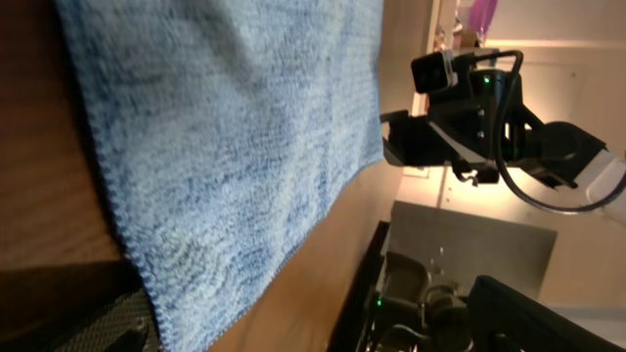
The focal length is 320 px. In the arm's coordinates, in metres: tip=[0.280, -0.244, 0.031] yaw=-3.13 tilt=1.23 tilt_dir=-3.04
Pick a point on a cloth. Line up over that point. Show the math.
Cloth: at (229, 83)
Where the gripper would land: (195, 258)
Offset right in the image: about 0.027 m
Offset up in the image: about 0.056 m
Image right, in the arm's axes = (cos(yaw), sin(yaw)) = (cos(-3.13), sin(-3.13)) = (-1.000, -0.012)
Image up, in the arm's axes = (-sin(yaw), cos(yaw)) = (0.012, -1.000)
Move = offset right * image right + offset up * image up = 0.027 * (-1.000, -0.012) + 0.056 * (0.012, -1.000) = (-0.026, -0.056) m
Goal = tip + move = (0.280, -0.244) + (-0.026, -0.056) = (0.254, -0.300) m
Distance to move = sqrt((-0.026)^2 + (-0.056)^2) = 0.062 m
Lined up before moving (within 0.02 m)? 0.062 >= 0.02, so no
